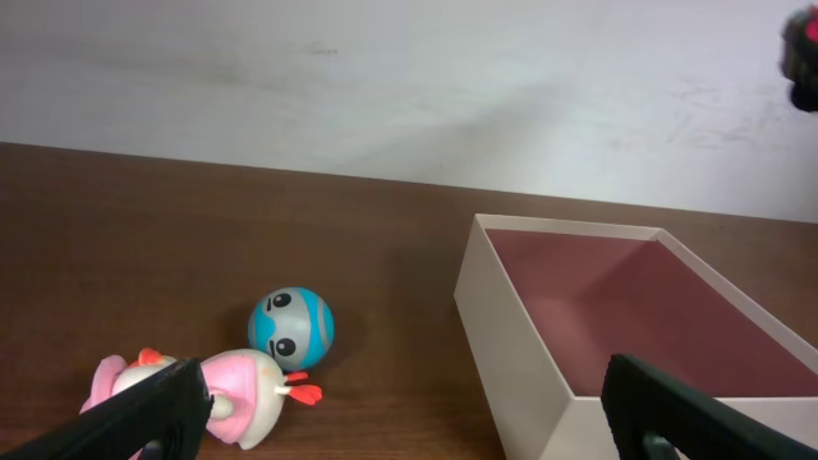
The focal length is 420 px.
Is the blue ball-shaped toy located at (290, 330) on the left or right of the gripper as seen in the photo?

I'd say left.

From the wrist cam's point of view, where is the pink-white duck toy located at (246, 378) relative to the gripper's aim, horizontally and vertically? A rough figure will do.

9 cm to the left and 11 cm down to line up with the pink-white duck toy located at (246, 378).

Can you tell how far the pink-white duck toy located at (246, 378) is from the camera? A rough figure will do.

About 23 cm from the camera.

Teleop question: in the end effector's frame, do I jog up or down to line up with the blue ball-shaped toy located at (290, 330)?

In the gripper's own frame, the vertical direction toward the blue ball-shaped toy located at (290, 330) is down.

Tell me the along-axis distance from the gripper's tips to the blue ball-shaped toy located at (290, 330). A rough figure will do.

14 cm or so.

